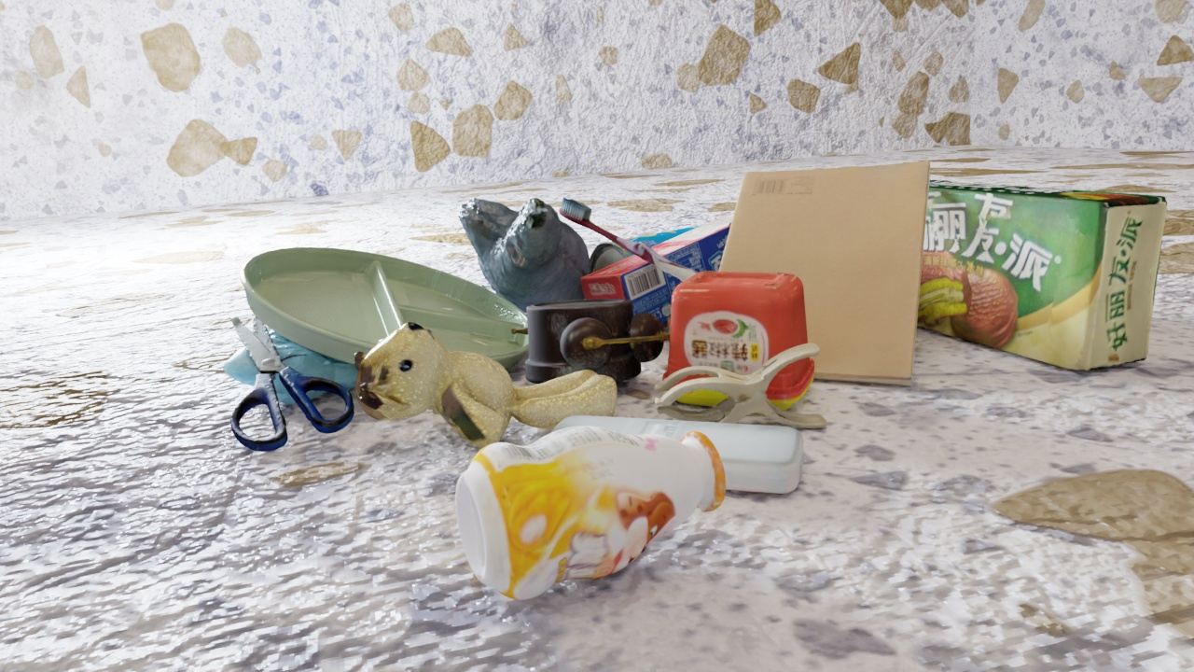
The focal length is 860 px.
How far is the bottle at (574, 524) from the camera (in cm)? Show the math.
Edge pixels: (459, 532), (725, 476)
Physical span ≈ 11.3 cm
Span in pixels = √((725 − 459)² + (532 − 476)²) = 272 px
Depth = focal length × physical span ÷ span in pixels = 860 × 11.3 ÷ 272 = 35.7 cm
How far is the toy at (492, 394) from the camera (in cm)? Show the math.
Edge pixels: (371, 348), (612, 414)
Physical span ≈ 14.9 cm
Span in pixels = √((612 − 371)² + (414 − 348)²) = 250 px
Depth = focal length × physical span ÷ span in pixels = 860 × 14.9 ÷ 250 = 51.3 cm
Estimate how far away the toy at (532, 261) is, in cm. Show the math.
Edge pixels: (476, 255), (588, 255)
Physical span ≈ 10.5 cm
Span in pixels = 588 − 476 = 112 px
Depth = focal length × physical span ÷ span in pixels = 860 × 10.5 ÷ 112 = 80.6 cm
